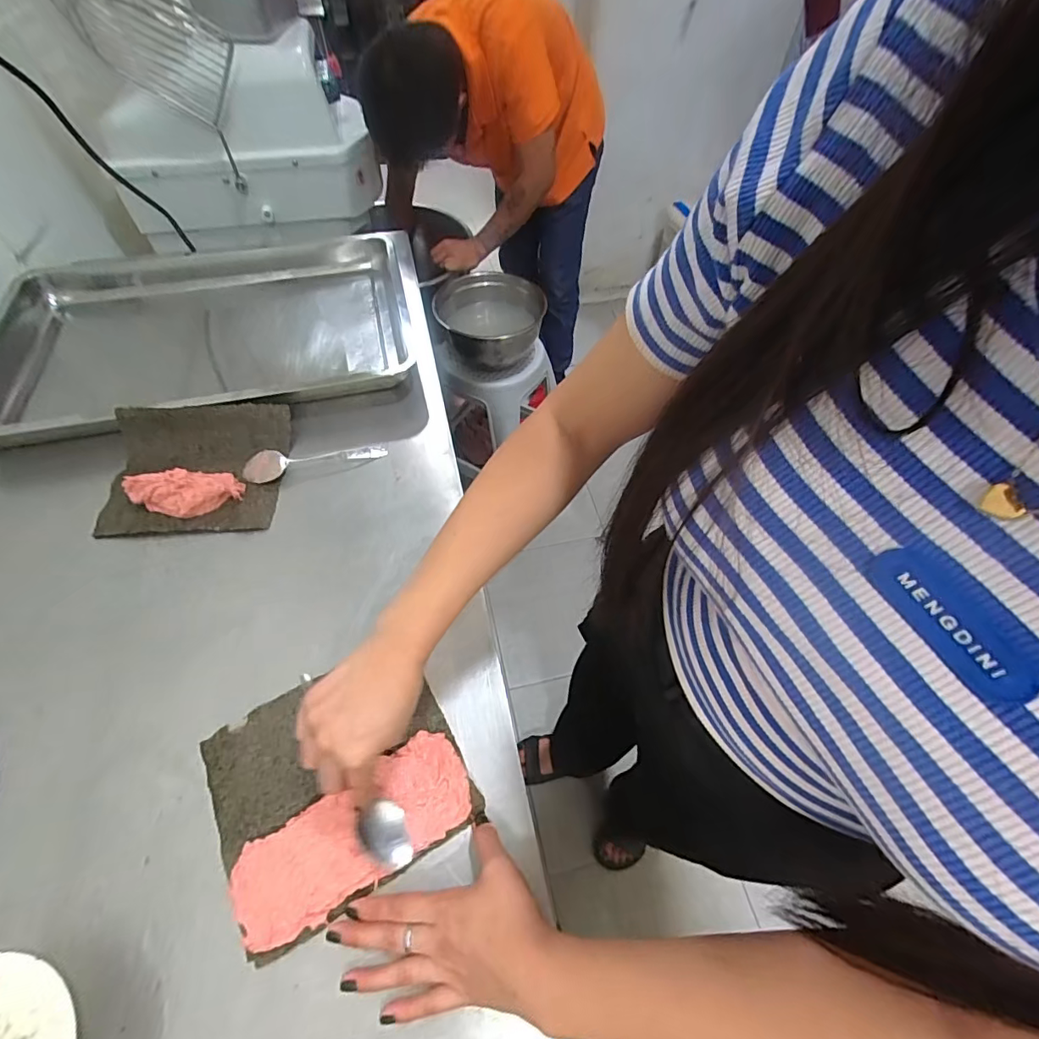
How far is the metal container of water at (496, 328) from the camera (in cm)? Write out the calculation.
Edge pixels: (432, 311), (545, 311)
True span across the line of sight ≈ 29.2 cm
Span in pixels = 545 - 432 = 113 px
Focal length ≈ 490 px
Distance = focal length · true span / span in pixels = 490 · 29.2 / 113 = 126.6 cm
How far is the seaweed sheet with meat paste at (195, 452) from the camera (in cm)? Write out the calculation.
Edge pixels: (100, 510), (277, 504)
True span across the line of sight ≈ 21.5 cm
Span in pixels = √((277 - 100)² + (510 - 504)²) = 177 px
Distance = focal length · true span / span in pixels = 490 · 21.5 / 177 = 59.5 cm
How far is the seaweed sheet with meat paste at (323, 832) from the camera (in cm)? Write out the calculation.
Edge pixels: (222, 865), (457, 745)
True span across the line of sight ≈ 22.8 cm
Span in pixels = √((457 - 222)² + (865 - 745)²) = 264 px
Distance = focal length · true span / span in pixels = 490 · 22.8 / 264 = 42.3 cm
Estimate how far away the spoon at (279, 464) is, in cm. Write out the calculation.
Edge pixels: (241, 478), (384, 446)
True span across the line of sight ≈ 18.6 cm
Span in pixels = √((384 - 241)² + (478 - 446)²) = 147 px
Distance = focal length · true span / span in pixels = 490 · 18.6 / 147 = 62.0 cm
